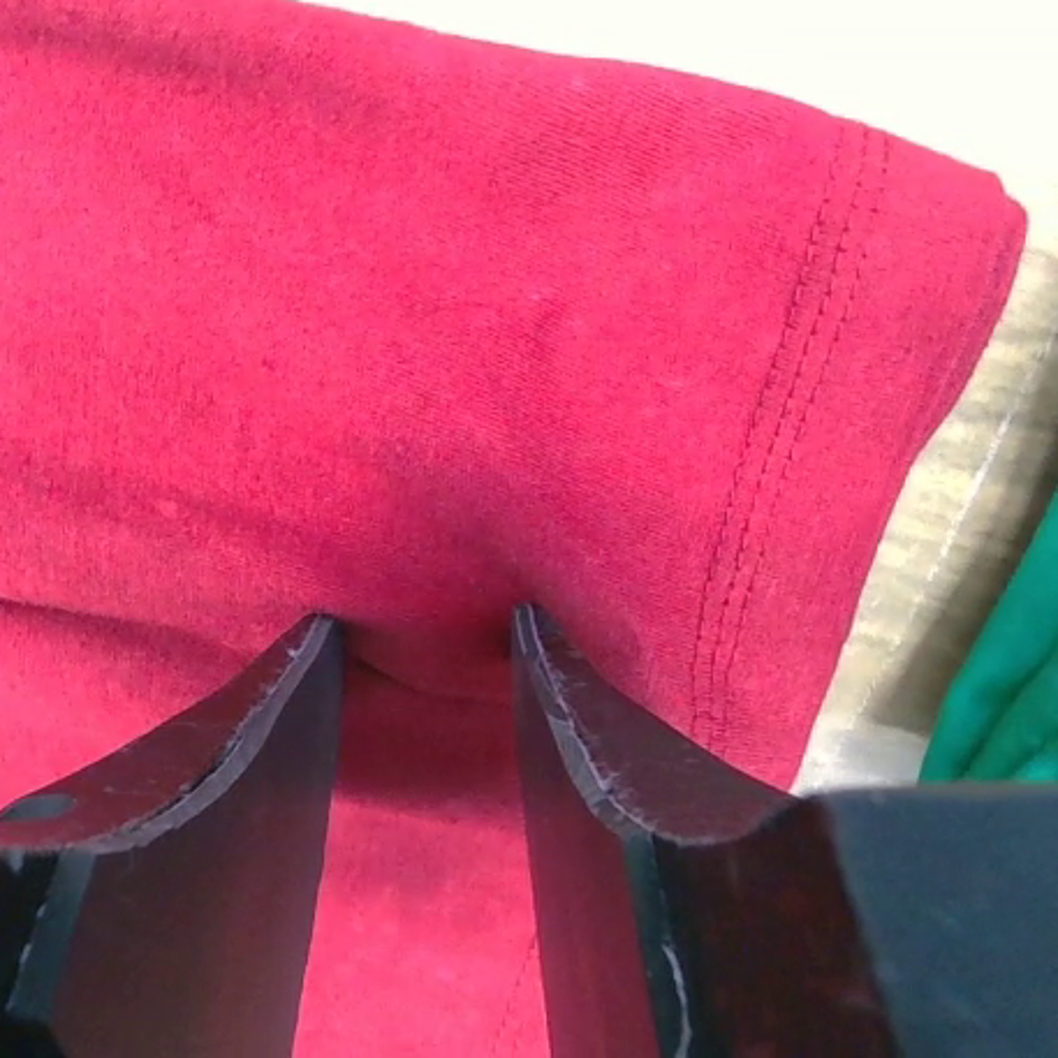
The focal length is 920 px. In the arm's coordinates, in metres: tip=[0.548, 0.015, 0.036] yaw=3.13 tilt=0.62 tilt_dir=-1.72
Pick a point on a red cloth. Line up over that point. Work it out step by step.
Red cloth: at (197, 311)
Going straight down, the gripper lands at: (422, 620)
Offset right in the picture ≈ -0.033 m
Offset up in the picture ≈ 0.051 m
Picture right, in the arm's axes = (cos(yaw), sin(yaw)) = (cos(3.13), sin(3.13)) = (-1.000, 0.012)
Picture up, in the arm's axes = (-sin(yaw), cos(yaw)) = (-0.012, -1.000)
Move = offset right · picture right + offset up · picture up = -0.033 · (-1.000, 0.012) + 0.051 · (-0.012, -1.000) = (0.032, -0.051) m
Goal = tip + move = (0.548, 0.015) + (0.032, -0.051) = (0.580, -0.036) m
Length of the move = √(0.032² + (-0.051)²) = 0.060 m
Lined up before the move (within 0.02 m)? 0.060 ≥ 0.02, so no
